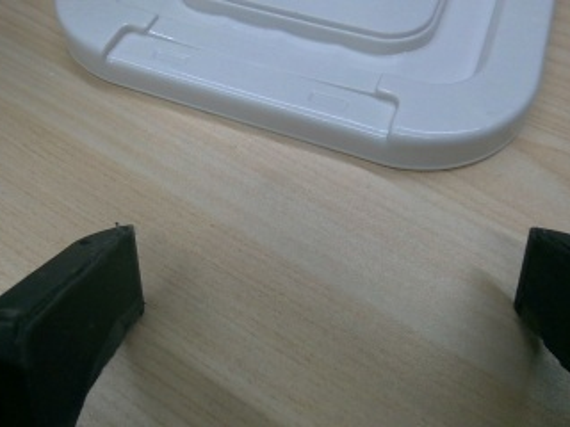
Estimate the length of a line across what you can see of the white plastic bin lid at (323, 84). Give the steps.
True span ≈ 13.1 cm
Opposite edges: (122, 84), (538, 84)
Apparent span = 538 - 122 = 416 px
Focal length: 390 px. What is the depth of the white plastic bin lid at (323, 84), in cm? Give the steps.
Depth = focal length × true span / apparent span = 390 × 13.1 / 416 = 12.3 cm
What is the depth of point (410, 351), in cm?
9.2
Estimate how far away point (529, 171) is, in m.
0.115
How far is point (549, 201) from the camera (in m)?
0.110
